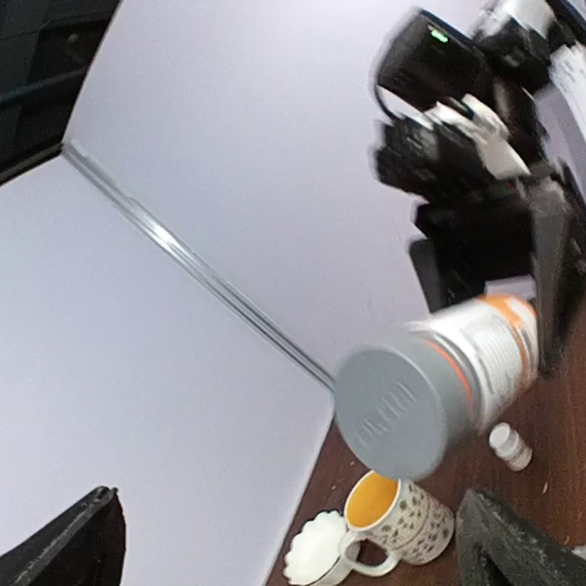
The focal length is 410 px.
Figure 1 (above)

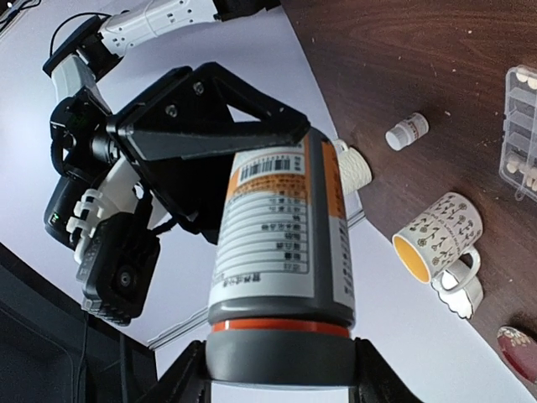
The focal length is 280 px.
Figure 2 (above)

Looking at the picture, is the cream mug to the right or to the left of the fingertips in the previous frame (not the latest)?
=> Right.
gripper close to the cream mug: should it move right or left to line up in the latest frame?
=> Right.
